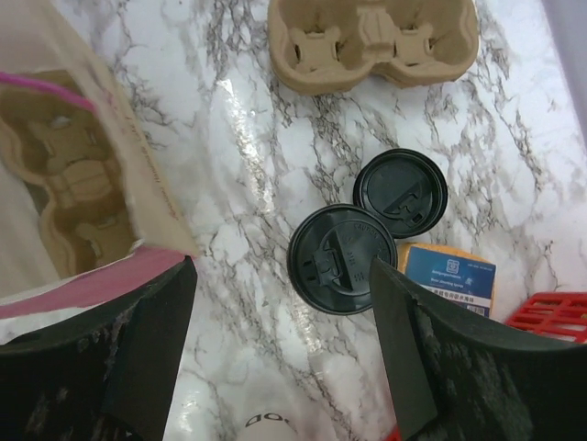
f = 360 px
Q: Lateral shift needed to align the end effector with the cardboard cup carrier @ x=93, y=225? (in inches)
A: 7.6 inches to the left.
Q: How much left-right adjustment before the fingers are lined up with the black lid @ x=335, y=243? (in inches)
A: 1.5 inches to the right.
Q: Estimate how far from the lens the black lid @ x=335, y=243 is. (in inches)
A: About 11.3 inches.
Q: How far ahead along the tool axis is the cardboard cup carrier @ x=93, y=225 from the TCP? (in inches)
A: About 5.8 inches.
